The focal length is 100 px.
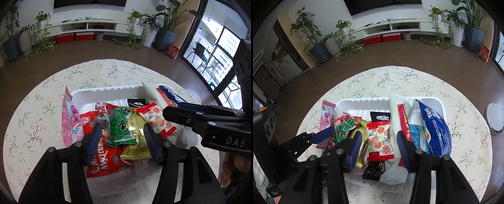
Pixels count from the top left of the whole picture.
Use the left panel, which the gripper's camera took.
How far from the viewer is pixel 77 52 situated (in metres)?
1.181

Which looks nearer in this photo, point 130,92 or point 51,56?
point 130,92

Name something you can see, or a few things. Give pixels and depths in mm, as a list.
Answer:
- red bag [102, 160]: 118 mm
- white tray [110, 92]: 214 mm
- pink packet [70, 119]: 124 mm
- green packet [121, 125]: 144 mm

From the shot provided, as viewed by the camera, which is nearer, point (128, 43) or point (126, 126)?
point (126, 126)

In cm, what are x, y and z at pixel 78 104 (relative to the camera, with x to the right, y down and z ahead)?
(-9.4, 0.8, 19.3)

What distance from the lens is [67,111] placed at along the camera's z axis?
0.127 m

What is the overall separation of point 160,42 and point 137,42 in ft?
1.696

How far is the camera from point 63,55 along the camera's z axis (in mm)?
1091

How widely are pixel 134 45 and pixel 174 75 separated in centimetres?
90.0

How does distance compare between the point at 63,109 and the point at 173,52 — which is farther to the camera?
the point at 173,52

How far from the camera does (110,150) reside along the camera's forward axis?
0.128m

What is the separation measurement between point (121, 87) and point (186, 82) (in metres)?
1.668

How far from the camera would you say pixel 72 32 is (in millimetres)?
1264

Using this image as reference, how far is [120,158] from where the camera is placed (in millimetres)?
125

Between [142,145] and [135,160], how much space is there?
0.127 feet

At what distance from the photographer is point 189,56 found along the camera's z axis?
198.4 centimetres

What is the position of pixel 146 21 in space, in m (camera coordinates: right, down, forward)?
(0.479, -1.551, 1.367)

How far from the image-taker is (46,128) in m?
0.154
